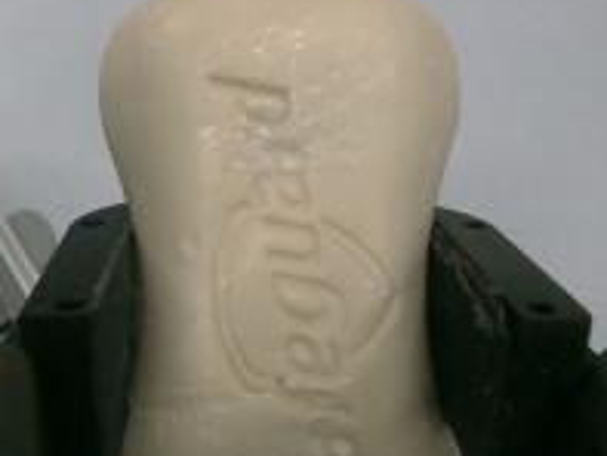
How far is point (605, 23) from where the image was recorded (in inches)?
10.53

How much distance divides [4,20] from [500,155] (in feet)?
0.635

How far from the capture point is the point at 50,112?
9.56 inches

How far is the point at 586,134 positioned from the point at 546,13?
0.165 feet

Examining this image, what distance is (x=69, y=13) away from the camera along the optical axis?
256mm

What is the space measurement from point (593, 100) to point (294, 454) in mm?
224

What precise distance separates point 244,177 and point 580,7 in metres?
0.233

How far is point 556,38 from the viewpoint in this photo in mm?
265

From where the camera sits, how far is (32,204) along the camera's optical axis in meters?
0.231

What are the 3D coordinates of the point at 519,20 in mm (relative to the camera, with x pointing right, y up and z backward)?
(80, 78, -267)

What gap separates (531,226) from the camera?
9.49 inches

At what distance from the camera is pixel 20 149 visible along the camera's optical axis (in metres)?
0.238

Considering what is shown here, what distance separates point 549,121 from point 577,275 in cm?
5.7

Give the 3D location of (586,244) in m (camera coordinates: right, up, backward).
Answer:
(0.096, -0.006, -0.240)

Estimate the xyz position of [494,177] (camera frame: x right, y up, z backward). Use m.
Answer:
(0.066, 0.017, -0.246)

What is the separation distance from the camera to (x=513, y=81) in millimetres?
258

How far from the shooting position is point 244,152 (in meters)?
0.078
